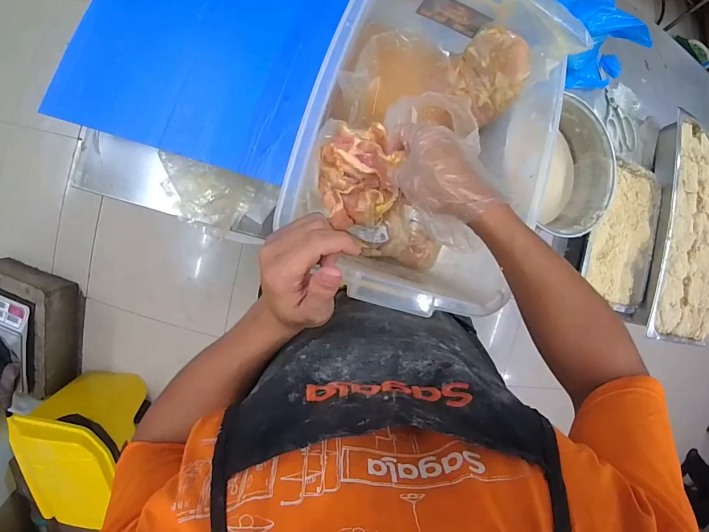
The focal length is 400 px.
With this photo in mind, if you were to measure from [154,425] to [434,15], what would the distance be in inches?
25.05

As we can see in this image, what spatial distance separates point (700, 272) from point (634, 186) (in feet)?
0.904

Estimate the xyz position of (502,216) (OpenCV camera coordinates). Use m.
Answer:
(0.140, -0.046, 0.363)

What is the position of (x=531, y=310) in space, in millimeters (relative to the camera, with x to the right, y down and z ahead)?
(174, 46, 369)

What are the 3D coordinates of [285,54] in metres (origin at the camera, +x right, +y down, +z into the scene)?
(-0.098, -0.290, 0.497)

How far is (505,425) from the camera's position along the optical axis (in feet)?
0.820

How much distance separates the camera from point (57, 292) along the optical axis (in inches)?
43.16

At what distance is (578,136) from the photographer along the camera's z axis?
612 millimetres

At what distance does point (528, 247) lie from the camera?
35.5 centimetres

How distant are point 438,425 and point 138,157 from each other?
56.8cm

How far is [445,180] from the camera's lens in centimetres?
37.9

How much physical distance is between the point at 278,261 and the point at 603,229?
65.2 centimetres

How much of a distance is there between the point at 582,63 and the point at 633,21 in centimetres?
14.8

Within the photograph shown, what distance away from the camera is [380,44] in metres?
0.542

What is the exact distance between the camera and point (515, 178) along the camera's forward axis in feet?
1.557

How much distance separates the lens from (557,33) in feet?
1.304

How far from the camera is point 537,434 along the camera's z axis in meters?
0.242

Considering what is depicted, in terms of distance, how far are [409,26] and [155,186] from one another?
0.462m
